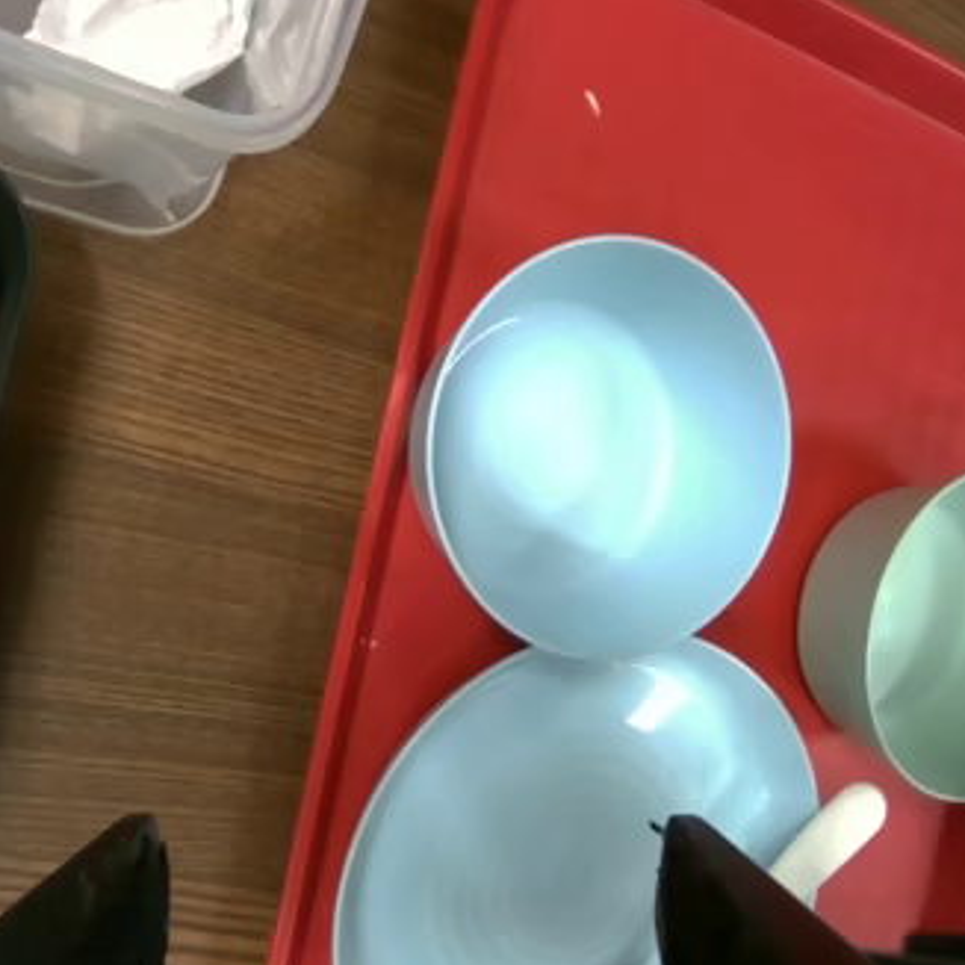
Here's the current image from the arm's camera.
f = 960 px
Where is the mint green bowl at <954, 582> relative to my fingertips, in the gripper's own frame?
right 21.6 cm, then down 11.7 cm, then forward 26.4 cm
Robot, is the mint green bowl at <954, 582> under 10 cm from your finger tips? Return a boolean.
false
